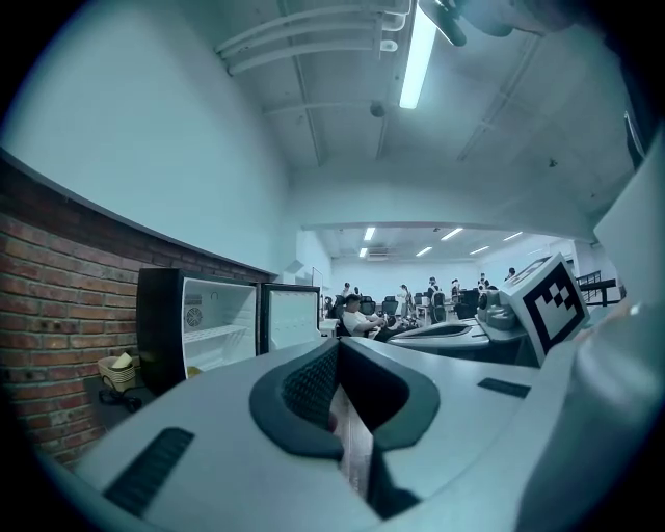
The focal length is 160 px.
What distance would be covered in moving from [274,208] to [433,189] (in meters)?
2.36

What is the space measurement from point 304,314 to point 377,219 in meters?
1.69

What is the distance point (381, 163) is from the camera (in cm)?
225.4

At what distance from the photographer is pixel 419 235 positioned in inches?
151.89

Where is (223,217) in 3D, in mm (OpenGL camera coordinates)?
(-820, 344, -1008)

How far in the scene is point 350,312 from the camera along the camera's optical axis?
2333 mm

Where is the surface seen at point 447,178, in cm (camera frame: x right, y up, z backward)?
(188.1, 141.7, -206.5)

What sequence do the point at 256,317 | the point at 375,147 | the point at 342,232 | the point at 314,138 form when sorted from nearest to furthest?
the point at 256,317 → the point at 314,138 → the point at 375,147 → the point at 342,232

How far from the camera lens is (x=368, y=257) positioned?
14.278 ft

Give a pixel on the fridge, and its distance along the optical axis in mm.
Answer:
(197, 326), 547 mm

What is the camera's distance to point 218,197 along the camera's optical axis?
0.93m

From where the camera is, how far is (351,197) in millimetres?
2207

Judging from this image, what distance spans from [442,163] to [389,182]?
1.14 metres

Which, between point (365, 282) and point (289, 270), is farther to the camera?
point (365, 282)

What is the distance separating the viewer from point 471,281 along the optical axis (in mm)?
3858

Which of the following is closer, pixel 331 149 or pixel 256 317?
pixel 256 317

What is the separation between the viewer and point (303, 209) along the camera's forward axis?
226.5 centimetres

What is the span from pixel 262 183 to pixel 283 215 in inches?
25.33
